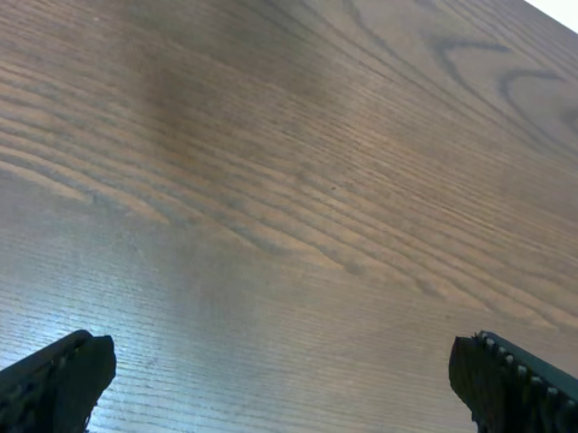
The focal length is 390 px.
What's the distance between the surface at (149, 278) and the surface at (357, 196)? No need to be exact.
Roughly 0.20 meters.
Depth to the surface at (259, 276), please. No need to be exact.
Roughly 0.34 meters.
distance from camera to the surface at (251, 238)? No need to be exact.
Roughly 0.33 meters.
